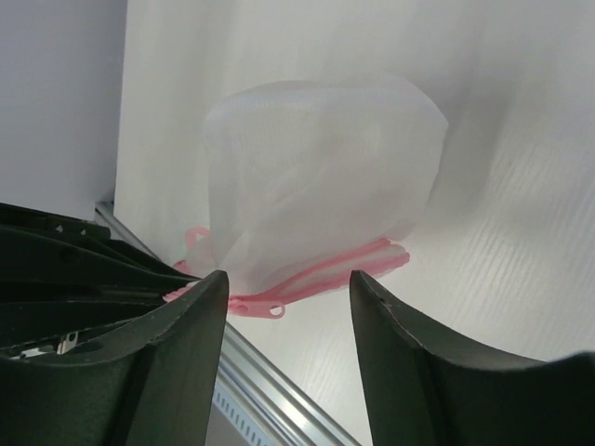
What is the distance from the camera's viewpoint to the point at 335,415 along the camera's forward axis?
1.215 ft

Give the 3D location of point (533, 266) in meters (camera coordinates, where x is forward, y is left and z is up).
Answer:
(0.237, -0.155, -0.026)

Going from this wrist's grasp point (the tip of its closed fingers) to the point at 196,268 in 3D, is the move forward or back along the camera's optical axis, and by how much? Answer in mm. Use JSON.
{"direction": "forward", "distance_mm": 71}

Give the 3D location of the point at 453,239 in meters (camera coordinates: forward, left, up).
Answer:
(0.270, -0.116, -0.010)

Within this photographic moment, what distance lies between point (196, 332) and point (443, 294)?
22.9cm

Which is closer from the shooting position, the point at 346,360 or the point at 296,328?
the point at 346,360

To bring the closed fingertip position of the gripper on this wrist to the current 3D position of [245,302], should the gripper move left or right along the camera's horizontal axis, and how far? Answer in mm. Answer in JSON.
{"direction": "left", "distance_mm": 20}

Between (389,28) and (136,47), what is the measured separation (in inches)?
16.87

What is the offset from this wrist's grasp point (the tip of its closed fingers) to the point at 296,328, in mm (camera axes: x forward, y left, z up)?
(244, -2, -90)

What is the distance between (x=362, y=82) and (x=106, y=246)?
8.98 inches

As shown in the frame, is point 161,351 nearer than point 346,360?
Yes

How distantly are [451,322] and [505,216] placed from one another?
0.298 feet

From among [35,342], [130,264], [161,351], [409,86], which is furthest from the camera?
[409,86]

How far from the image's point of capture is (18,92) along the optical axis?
0.564m

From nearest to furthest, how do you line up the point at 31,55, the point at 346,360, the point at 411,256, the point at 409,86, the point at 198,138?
the point at 409,86 < the point at 411,256 < the point at 346,360 < the point at 198,138 < the point at 31,55

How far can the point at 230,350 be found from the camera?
0.476 m

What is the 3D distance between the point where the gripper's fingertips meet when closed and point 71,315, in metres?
0.104

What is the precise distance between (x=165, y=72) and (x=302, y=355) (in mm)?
412

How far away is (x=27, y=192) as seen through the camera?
2.070 feet

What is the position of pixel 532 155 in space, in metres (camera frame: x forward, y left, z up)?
(0.230, -0.150, 0.045)

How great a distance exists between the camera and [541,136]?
0.225 m

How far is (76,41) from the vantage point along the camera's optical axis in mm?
590

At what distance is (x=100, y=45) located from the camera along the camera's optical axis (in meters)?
0.617

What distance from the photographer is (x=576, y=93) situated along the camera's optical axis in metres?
0.211

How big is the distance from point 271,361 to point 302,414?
6.7 centimetres

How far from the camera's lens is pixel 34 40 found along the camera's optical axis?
55.3 cm

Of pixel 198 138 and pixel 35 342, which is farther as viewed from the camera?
pixel 198 138
